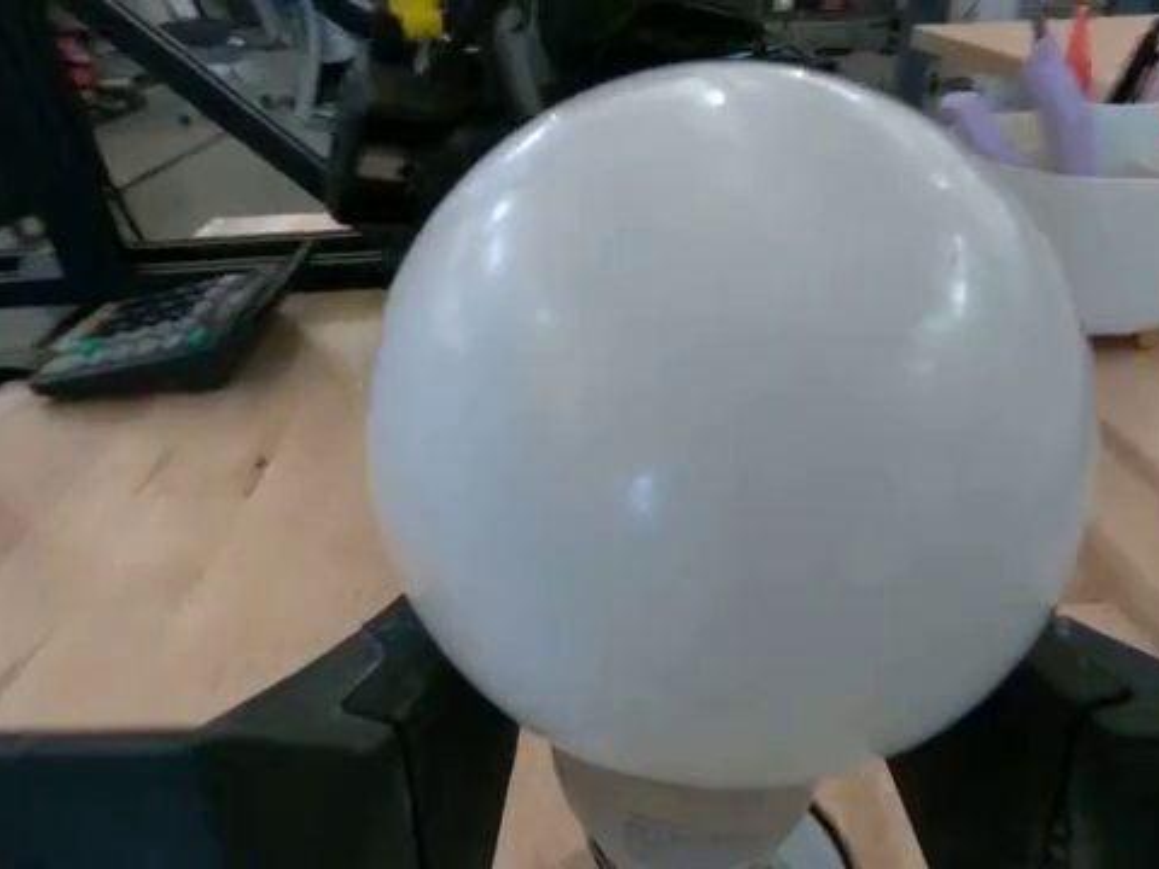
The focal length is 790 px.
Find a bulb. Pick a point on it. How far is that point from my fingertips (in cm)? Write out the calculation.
Where the fingertips would meet: at (682, 568), depth ≈ 10.9 cm
Bulb: at (735, 430), depth ≈ 5.3 cm
Forward = object depth - fingertip depth = 5.3 - 10.9 = -5.6 cm
Right of the fingertips ≈ -0.2 cm
Down from the fingertips ≈ -1.9 cm
Distance = √(forward² + right² + down²) = √((-5.6)² + (-0.2)² + (-1.9)²) = 5.9 cm
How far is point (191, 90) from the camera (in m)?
0.479
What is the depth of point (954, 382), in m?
0.055
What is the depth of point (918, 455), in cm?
5.4
